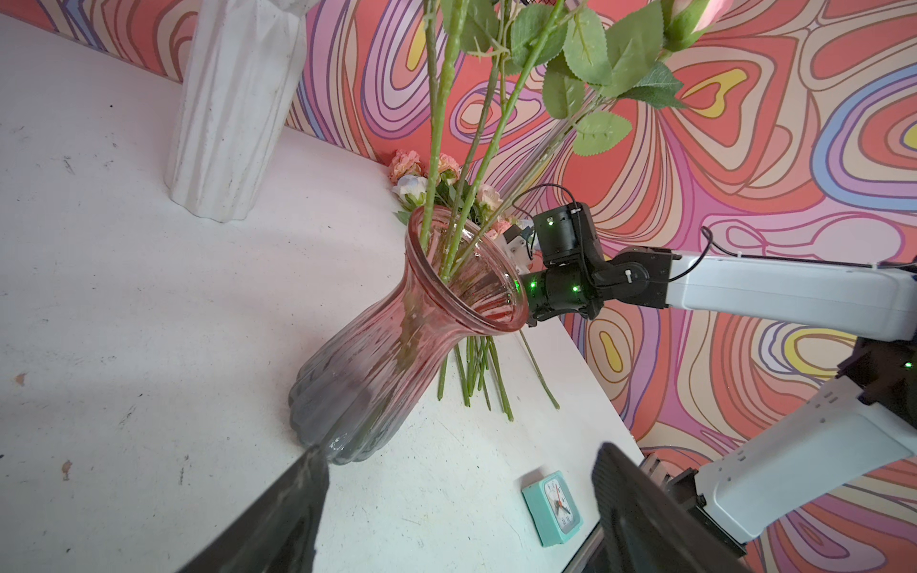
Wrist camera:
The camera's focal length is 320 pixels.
Suppose the image is rotated so its right edge becomes the top edge. Would the teal clock be below or above the white vase?
above
In the camera's view, should the gripper head right or left to get from the teal clock to the white vase?
left
Scanning the photo bottom row first and moving up, which gets encountered earlier, the white vase or the teal clock?
the teal clock
Were the two exactly the same model, which would appear bigger in this gripper's view, the teal clock or the white vase?
the white vase
At a constant speed, which of the teal clock or the white vase would the camera reach later if heading straight for it?
the teal clock
If the image is revealed gradually from the bottom up, which of the white vase or the teal clock appears last?
the white vase
